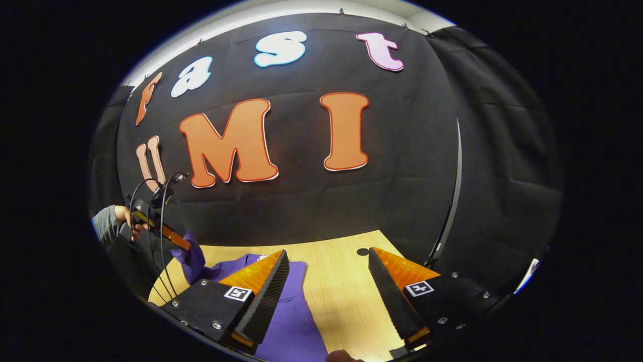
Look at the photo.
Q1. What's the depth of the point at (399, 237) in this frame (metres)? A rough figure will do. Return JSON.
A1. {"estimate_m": 0.75}

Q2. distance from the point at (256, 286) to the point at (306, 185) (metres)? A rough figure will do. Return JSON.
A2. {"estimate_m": 0.50}

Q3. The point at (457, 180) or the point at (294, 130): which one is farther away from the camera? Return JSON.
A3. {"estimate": "point at (457, 180)"}

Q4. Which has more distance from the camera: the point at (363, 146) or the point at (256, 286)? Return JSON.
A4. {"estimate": "point at (363, 146)"}

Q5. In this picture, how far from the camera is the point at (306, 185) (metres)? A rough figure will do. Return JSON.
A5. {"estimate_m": 0.57}

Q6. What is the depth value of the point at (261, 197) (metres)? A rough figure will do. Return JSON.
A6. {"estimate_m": 0.57}

